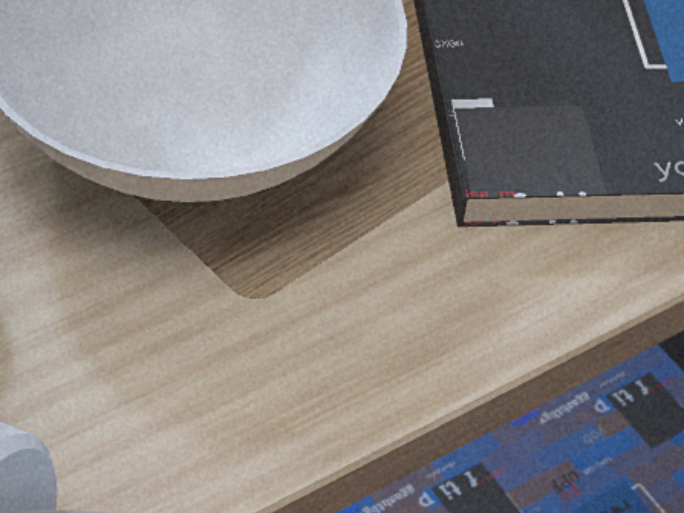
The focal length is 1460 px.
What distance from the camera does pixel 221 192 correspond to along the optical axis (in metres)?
0.548

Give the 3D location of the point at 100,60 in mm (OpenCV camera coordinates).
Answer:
(-106, -86, 638)

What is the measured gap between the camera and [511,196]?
1.929ft

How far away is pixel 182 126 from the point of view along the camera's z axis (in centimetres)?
61.9

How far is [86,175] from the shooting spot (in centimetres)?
55.1

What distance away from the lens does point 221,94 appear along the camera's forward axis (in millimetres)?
633

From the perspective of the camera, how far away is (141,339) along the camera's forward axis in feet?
1.809

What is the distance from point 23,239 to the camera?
578 millimetres

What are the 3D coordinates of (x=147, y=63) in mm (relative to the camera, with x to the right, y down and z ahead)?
(-86, -85, 642)

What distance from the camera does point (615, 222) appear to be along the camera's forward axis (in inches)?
23.90

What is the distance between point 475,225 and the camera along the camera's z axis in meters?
0.600
